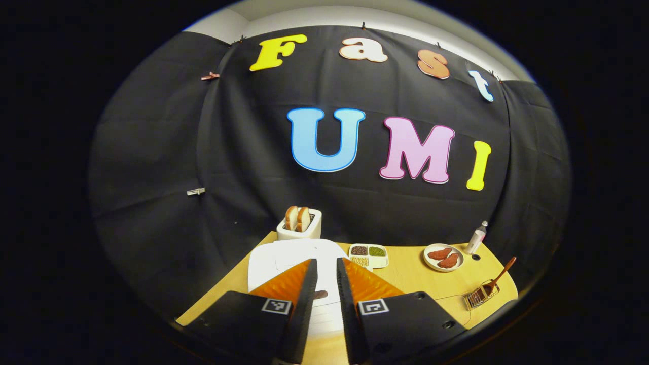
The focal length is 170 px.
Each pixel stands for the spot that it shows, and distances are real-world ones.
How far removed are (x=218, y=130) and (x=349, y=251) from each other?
895 mm

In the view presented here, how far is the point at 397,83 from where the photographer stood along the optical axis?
53.9cm

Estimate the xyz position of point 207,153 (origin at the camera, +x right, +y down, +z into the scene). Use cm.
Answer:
(-60.5, -18.6, 65.3)

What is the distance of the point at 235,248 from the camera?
0.759 metres

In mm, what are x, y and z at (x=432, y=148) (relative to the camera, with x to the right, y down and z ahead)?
(476, -188, 592)

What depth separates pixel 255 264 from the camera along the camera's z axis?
0.987ft

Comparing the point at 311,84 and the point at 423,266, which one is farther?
the point at 311,84

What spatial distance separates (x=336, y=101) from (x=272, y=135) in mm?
338

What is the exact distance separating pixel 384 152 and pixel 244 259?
743 mm

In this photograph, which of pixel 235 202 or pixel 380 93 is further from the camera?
pixel 235 202

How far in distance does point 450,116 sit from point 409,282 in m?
0.819

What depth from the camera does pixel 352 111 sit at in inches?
24.16

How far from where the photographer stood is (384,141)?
62.8 centimetres

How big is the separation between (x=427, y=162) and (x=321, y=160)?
478 millimetres

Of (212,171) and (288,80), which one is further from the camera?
(212,171)

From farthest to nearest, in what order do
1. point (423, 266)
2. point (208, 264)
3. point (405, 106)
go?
point (208, 264) → point (405, 106) → point (423, 266)

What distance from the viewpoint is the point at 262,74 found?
0.595 metres

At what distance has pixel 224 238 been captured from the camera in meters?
0.739

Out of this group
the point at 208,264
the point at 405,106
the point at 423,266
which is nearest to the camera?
the point at 423,266

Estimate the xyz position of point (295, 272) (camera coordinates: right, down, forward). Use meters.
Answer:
(-0.026, 0.087, 0.122)

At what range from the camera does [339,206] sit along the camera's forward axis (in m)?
0.703

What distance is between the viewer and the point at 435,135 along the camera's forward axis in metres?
0.573

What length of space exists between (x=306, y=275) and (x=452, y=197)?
0.823 metres
